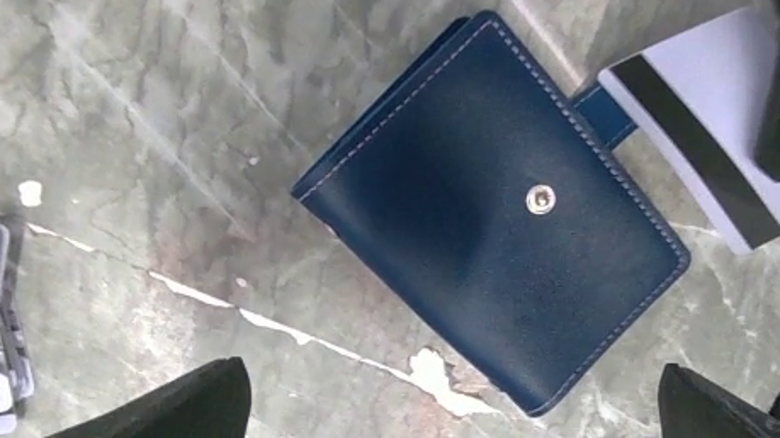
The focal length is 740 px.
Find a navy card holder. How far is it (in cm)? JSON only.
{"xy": [469, 187], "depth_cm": 21.5}
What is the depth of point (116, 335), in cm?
21.6
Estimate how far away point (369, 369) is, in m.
0.237
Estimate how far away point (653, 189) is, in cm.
24.6
